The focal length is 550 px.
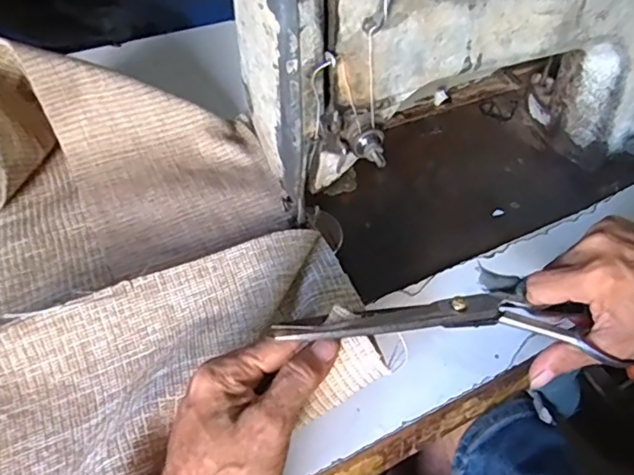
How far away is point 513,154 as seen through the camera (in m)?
0.554

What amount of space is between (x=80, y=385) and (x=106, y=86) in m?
0.255

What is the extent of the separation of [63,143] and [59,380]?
0.714ft

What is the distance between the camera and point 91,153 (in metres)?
0.523

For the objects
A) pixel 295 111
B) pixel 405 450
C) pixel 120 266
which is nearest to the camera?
pixel 295 111

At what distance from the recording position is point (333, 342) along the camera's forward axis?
338 mm

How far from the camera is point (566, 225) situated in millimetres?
478

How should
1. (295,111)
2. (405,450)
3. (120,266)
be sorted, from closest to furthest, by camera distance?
(295,111) < (405,450) < (120,266)

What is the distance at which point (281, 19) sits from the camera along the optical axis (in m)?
0.288

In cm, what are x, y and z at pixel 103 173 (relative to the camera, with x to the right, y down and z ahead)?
(-18.2, -5.6, 51.5)

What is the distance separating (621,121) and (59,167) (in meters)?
0.518

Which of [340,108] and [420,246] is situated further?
[420,246]

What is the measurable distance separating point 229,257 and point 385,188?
164 millimetres

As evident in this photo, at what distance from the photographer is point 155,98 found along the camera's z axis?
0.529 metres

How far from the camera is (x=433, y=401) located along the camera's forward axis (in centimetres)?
38.2

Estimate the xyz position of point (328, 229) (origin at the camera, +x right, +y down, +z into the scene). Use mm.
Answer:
(12, -7, 489)

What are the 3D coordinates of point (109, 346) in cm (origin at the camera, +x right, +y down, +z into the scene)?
(-14.0, 7.5, 41.2)

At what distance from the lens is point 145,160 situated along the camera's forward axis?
528mm

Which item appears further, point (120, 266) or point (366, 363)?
point (120, 266)

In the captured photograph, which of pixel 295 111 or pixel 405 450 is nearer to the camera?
pixel 295 111

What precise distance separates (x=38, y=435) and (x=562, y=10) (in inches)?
17.40

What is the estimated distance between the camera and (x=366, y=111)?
1.166 ft

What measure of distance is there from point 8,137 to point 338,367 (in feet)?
1.139
